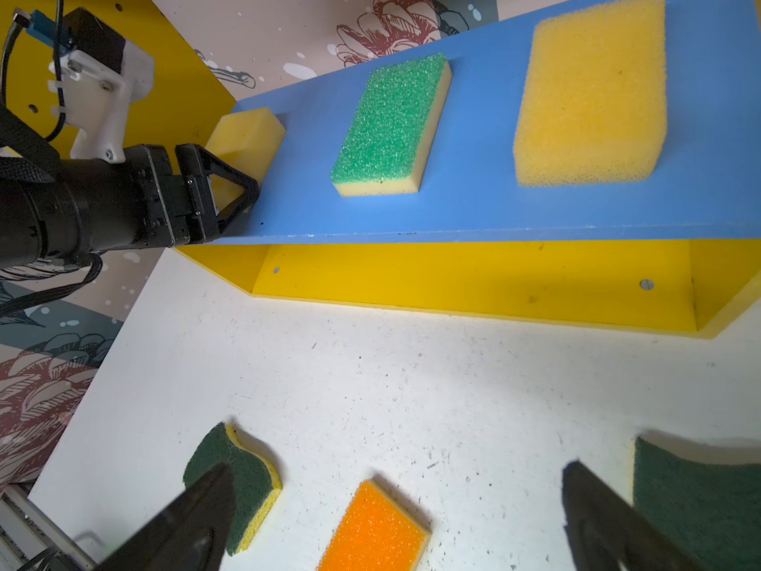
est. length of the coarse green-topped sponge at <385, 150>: 11 cm.
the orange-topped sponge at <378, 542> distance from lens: 27 cm.
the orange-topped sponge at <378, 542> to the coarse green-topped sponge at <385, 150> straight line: 29 cm.
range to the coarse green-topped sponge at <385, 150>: 24 cm.
